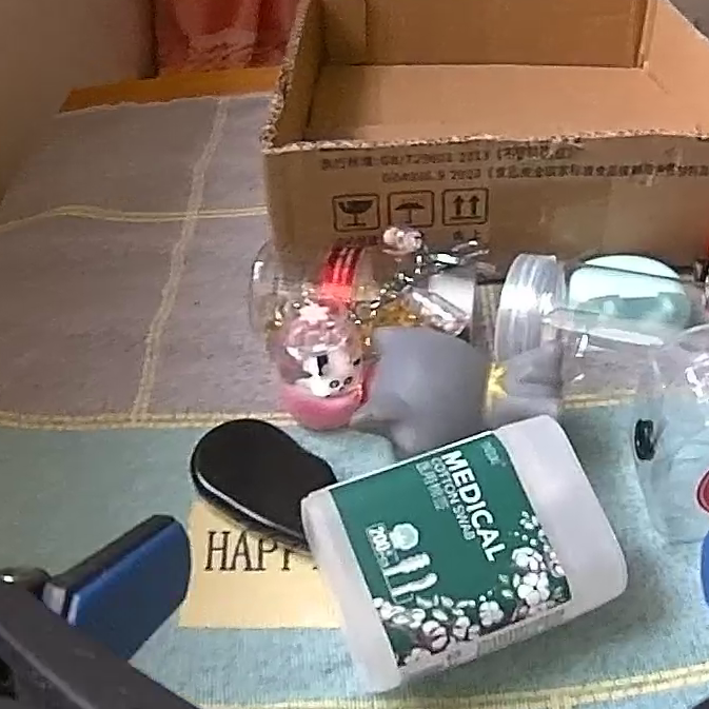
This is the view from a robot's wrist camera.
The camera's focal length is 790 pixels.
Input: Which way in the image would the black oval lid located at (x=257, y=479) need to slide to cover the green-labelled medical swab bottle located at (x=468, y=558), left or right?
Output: right
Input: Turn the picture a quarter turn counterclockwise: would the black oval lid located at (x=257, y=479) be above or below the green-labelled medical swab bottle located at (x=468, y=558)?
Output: below
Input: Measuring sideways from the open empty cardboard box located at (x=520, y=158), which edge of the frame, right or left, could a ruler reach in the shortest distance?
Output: right
